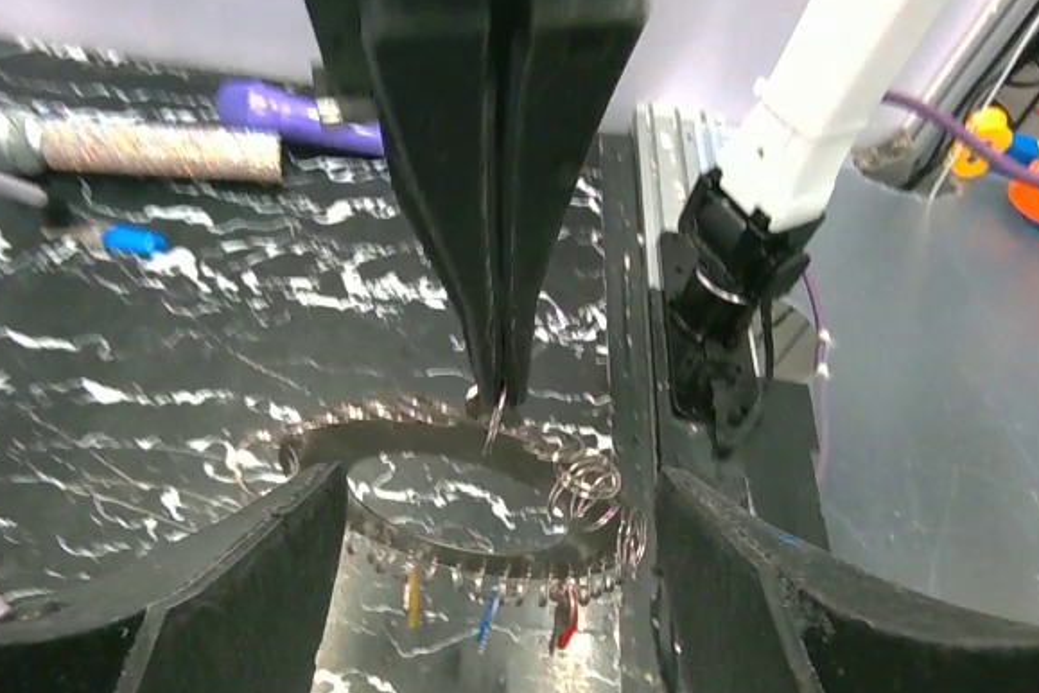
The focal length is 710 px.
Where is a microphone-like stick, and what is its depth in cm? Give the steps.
Position in the image: (24, 144)
Edge pixels: (126, 174), (130, 122)
Size in the image = sqrt((130 - 126)^2 + (174 - 122)^2) = 52 px
Real size: about 4.2 cm
Depth = focal length * real size / size in the image = 710 * 4.2 / 52 = 57.3 cm
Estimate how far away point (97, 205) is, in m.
0.57
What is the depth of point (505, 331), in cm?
19.0
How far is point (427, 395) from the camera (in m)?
0.51
